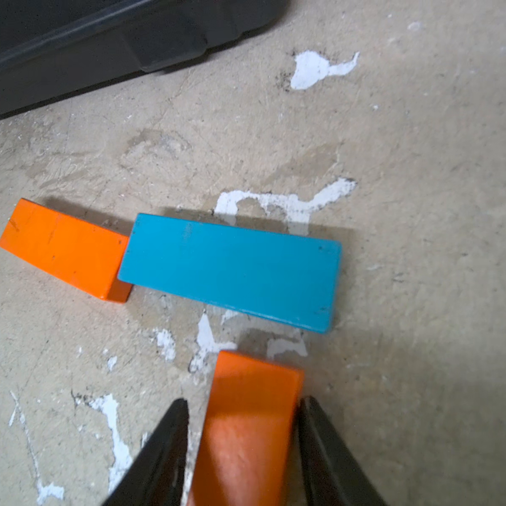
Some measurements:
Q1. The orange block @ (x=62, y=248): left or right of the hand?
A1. Left

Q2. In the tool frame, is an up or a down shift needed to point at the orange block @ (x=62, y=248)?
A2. Up

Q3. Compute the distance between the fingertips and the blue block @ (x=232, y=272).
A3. 1.8 in

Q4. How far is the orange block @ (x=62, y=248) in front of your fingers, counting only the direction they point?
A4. 2.5 in

